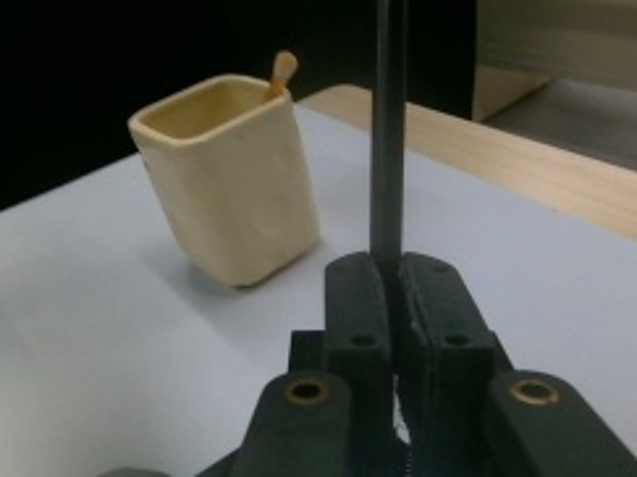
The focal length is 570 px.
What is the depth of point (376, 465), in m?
0.080
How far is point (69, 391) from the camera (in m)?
0.330
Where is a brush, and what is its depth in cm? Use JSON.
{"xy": [284, 61], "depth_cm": 32.3}
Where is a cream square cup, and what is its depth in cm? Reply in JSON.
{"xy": [218, 137], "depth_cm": 31.0}
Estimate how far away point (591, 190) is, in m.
0.424
